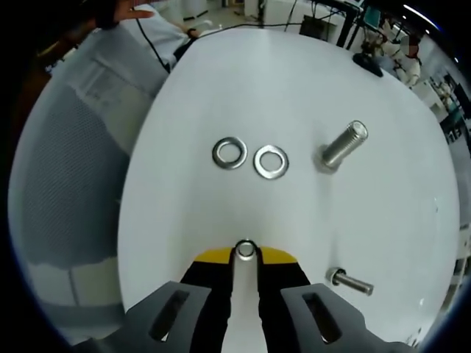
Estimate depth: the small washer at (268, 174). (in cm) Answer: 14.5
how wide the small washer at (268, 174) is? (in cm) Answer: 3.4
